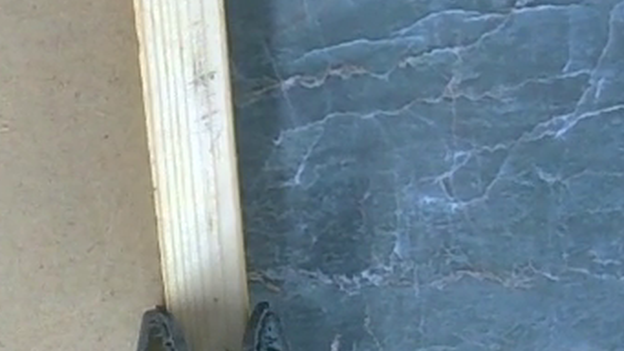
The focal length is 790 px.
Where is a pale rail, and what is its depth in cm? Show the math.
Pixel: (180, 39)
Opposite edges: (157, 240), (243, 232)
Size in the image = sqrt((243 - 157)**2 + (240 - 232)**2) = 86 px
Actual size ~ 1.5 cm
Distance from the camera = focal length * actual size / size in the image = 790 * 1.5 / 86 = 13.8 cm
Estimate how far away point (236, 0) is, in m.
0.150
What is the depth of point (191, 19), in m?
0.134
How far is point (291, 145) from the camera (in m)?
0.156
